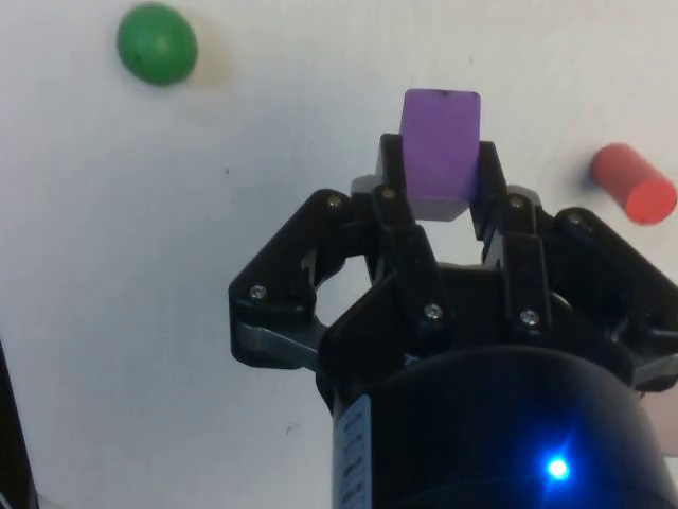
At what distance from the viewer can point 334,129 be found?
0.404 metres

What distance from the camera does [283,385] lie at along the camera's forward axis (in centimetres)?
50.2

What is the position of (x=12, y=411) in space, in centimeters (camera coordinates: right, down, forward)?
(-26.4, 11.7, 52.2)

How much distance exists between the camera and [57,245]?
1.484 feet

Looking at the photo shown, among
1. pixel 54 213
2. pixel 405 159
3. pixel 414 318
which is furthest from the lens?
pixel 54 213

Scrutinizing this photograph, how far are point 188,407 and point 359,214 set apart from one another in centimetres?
37.8

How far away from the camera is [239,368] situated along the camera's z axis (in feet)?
1.632

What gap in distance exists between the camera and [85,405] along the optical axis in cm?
51.9

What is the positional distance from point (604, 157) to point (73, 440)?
1.500 ft

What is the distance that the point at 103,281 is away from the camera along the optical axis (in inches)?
18.30

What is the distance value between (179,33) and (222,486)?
37.3 centimetres

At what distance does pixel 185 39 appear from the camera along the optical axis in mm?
363

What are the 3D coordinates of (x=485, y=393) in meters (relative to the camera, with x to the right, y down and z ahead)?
(0.026, 0.023, 0.114)

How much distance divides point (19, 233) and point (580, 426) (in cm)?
43.1

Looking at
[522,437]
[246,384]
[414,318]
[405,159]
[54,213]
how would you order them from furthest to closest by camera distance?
[246,384] → [54,213] → [405,159] → [414,318] → [522,437]

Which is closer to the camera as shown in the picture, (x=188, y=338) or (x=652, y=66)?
(x=652, y=66)

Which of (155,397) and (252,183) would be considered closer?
(252,183)

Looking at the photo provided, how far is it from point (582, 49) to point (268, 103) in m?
0.187

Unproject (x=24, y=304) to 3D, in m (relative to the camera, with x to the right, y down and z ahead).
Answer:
(-0.232, 0.029, 0.476)

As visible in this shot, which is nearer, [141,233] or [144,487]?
[141,233]

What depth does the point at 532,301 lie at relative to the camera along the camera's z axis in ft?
0.453

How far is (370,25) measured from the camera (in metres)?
0.375
